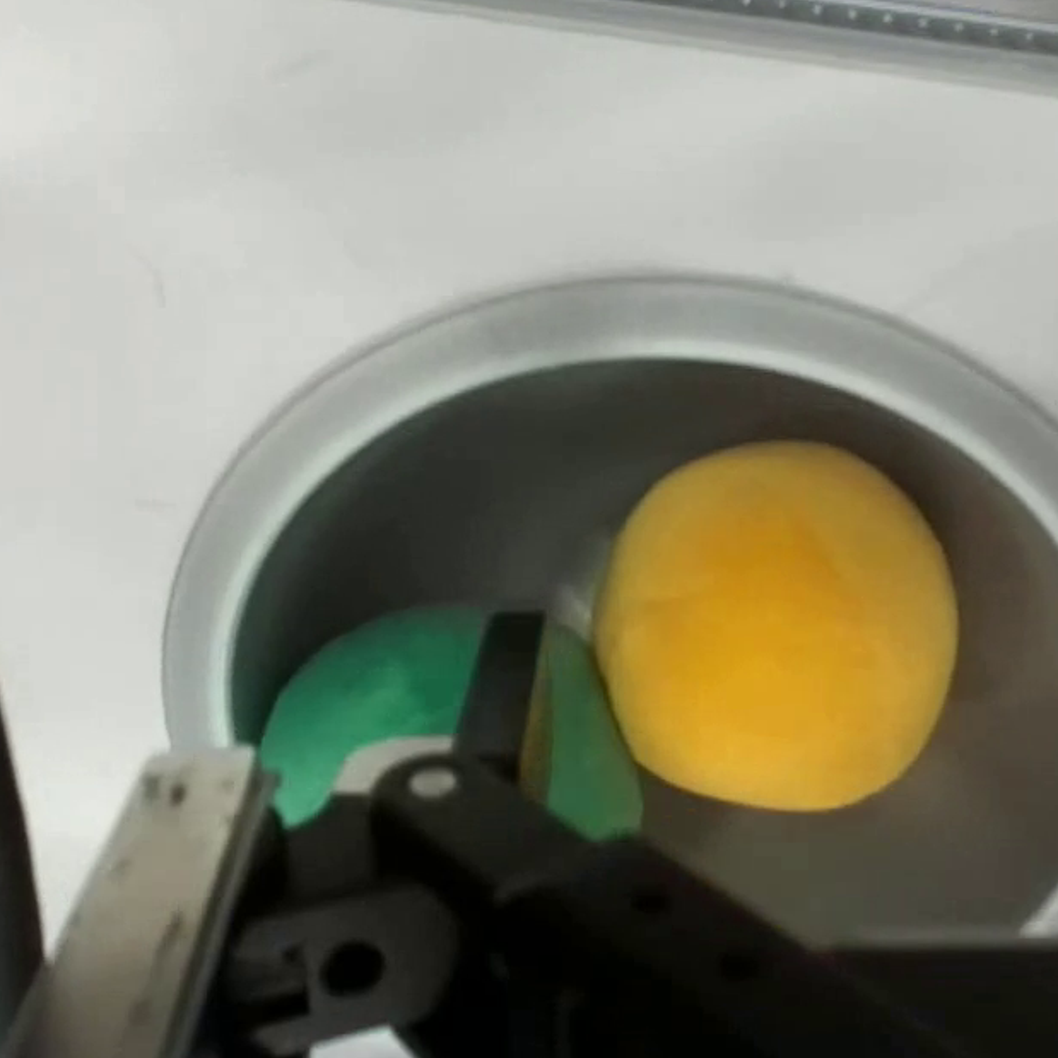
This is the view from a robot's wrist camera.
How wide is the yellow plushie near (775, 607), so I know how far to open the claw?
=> About 5.6cm, judging by the image.
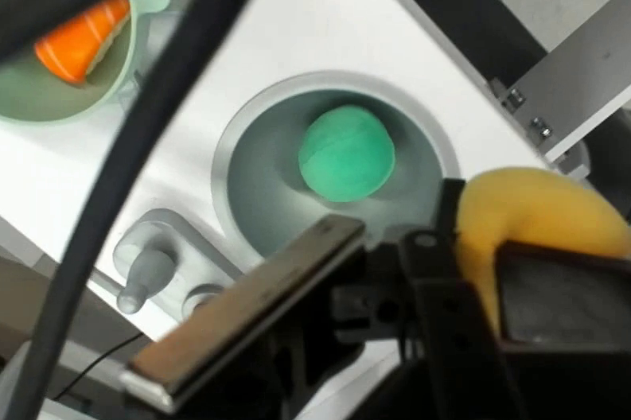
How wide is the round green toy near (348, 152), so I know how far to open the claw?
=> About 6.5cm, judging by the image.
